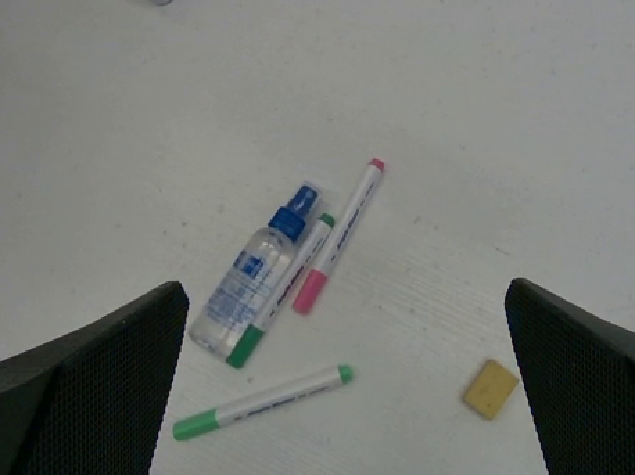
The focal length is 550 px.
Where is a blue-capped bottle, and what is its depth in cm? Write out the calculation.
Position in the image: (261, 263)
Edges: (205, 348), (313, 187)
Size in pixels = sqrt((313 - 205)^2 + (348 - 187)^2) = 194 px
True size: about 12.9 cm
Depth = focal length * true size / size in pixels = 550 * 12.9 / 194 = 36.6 cm
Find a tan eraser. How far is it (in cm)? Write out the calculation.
Position in the image: (495, 381)
Edges: (475, 410), (505, 368)
Size in pixels = sqrt((505 - 475)^2 + (410 - 368)^2) = 52 px
True size: about 3.2 cm
Depth = focal length * true size / size in pixels = 550 * 3.2 / 52 = 33.8 cm
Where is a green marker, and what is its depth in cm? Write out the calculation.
Position in the image: (334, 377)
Edges: (174, 433), (350, 371)
Size in pixels = sqrt((350 - 174)^2 + (433 - 371)^2) = 187 px
True size: about 12.2 cm
Depth = focal length * true size / size in pixels = 550 * 12.2 / 187 = 35.9 cm
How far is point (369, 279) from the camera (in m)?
0.381
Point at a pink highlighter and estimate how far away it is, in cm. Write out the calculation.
Position in the image: (365, 187)
Edges: (298, 312), (379, 161)
Size in pixels = sqrt((379 - 298)^2 + (312 - 161)^2) = 171 px
True size: about 12.2 cm
Depth = focal length * true size / size in pixels = 550 * 12.2 / 171 = 39.2 cm
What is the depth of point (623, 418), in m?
0.086
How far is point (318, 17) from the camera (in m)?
0.441
